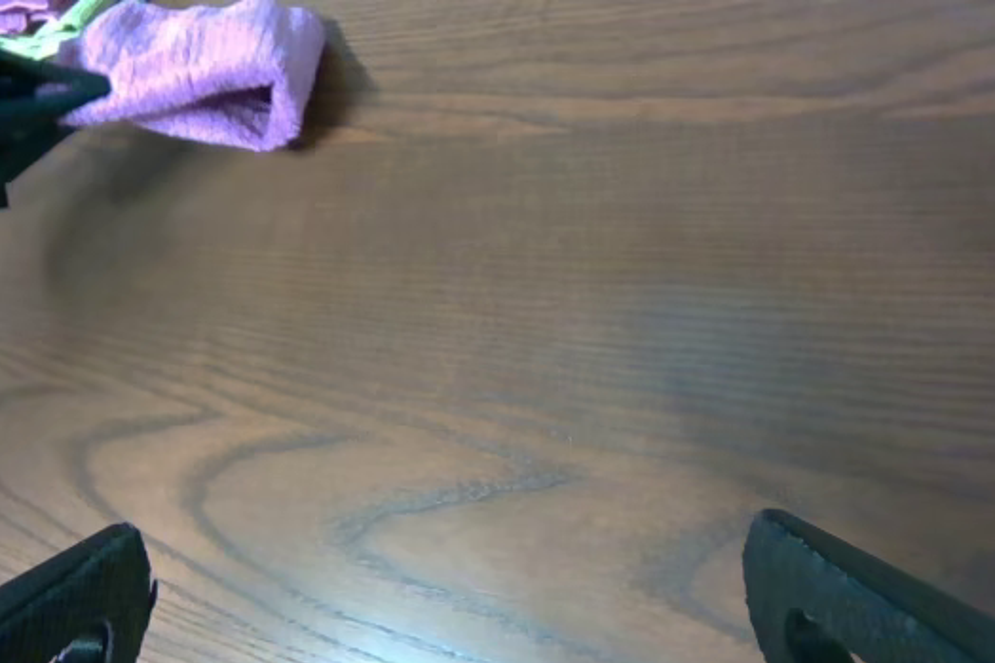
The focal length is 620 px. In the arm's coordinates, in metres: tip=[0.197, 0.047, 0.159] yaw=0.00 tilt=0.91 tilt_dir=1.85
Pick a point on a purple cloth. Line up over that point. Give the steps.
Purple cloth: pixel (211, 67)
Where the gripper would land: (582, 600)
Gap right in the image ≈ -0.170 m
Gap up in the image ≈ 0.278 m
Image right, in the arm's axes = (cos(yaw), sin(yaw)) = (cos(0.00), sin(0.00)) = (1.000, 0.000)
Image up, in the arm's axes = (-sin(yaw), cos(yaw)) = (0.000, 1.000)
Move = gap right × image right + gap up × image up = -0.170 × (1.000, 0.000) + 0.278 × (0.000, 1.000) = (-0.170, 0.278) m
Target = tip + move = (0.197, 0.047) + (-0.170, 0.278) = (0.027, 0.325) m
Length of the move = √((-0.170)² + 0.278²) = 0.326 m
Lined up before the move (within 0.02 m)? 0.326 ≥ 0.02, so no
